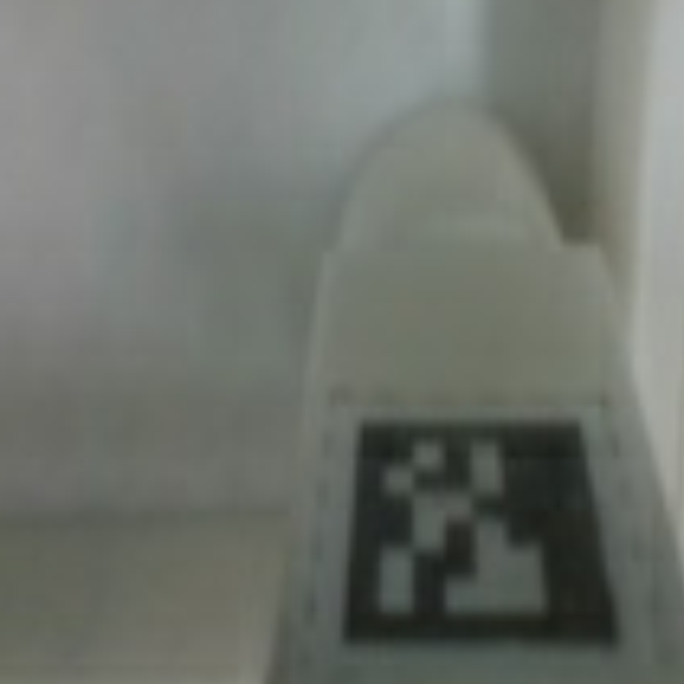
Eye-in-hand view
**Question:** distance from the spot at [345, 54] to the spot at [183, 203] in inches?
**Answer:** approximately 0.9 inches

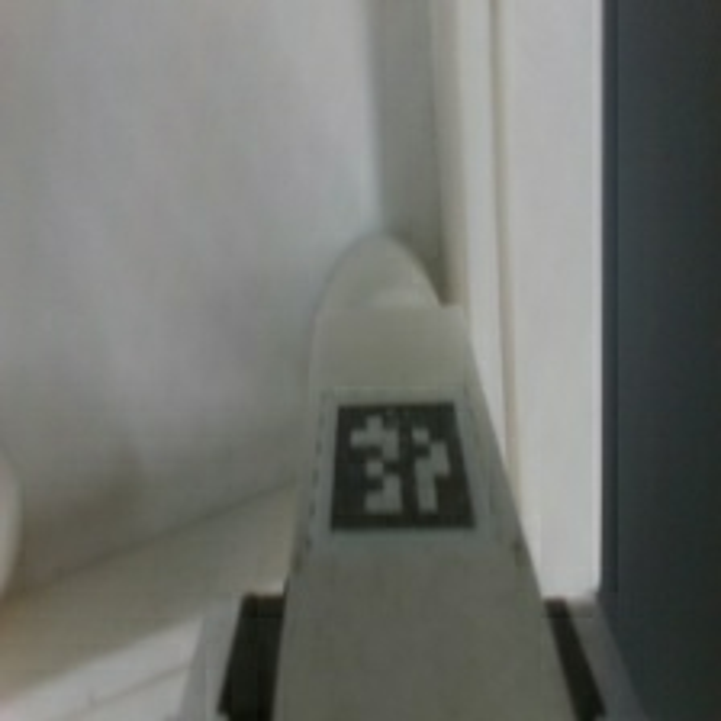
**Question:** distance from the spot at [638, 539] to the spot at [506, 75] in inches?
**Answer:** approximately 4.3 inches

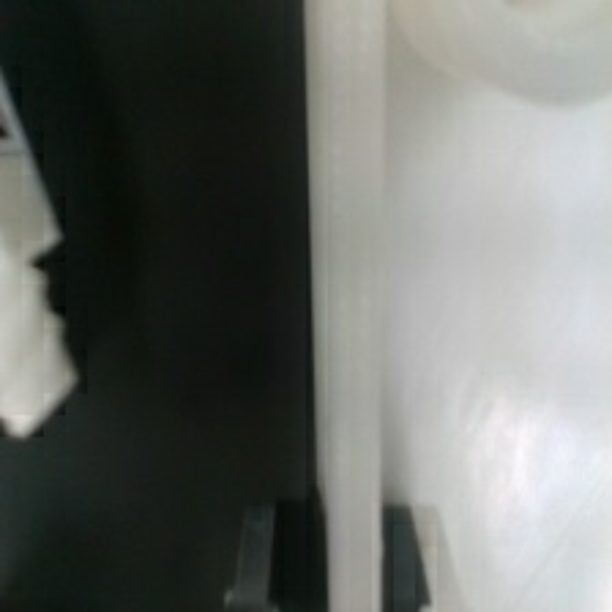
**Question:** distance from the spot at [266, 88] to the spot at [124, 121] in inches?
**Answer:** approximately 1.9 inches

